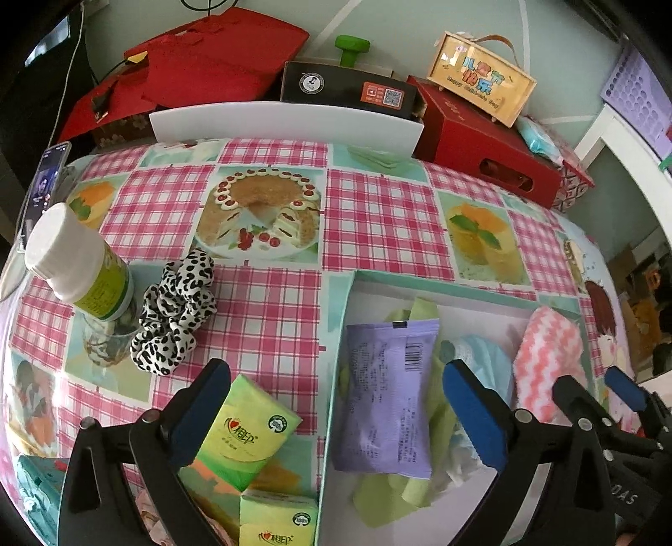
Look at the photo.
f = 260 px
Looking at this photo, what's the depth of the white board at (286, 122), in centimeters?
28.4 centimeters.
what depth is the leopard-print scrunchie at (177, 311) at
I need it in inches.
6.0 inches.
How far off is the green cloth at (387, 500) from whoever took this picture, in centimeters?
13.0 centimeters.
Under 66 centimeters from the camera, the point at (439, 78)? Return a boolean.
True
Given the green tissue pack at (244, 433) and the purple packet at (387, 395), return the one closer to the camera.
The green tissue pack.
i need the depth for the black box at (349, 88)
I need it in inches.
10.0 inches.
